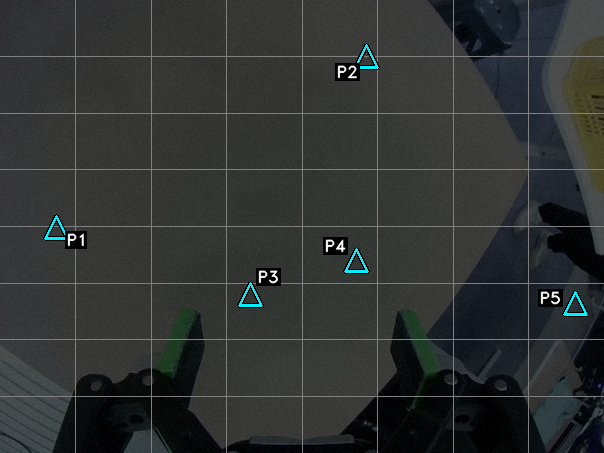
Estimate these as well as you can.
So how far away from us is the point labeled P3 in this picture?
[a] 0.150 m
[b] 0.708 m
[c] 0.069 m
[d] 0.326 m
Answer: [d]
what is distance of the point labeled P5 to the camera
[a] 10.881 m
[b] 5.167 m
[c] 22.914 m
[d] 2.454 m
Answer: [d]
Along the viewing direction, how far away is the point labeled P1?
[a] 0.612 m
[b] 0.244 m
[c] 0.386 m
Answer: [b]
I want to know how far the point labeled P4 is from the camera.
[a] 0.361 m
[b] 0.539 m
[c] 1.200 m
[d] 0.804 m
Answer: [a]
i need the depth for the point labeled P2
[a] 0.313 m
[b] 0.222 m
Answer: [a]
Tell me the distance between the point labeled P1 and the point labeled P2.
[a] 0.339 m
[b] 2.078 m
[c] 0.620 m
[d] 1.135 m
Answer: [a]
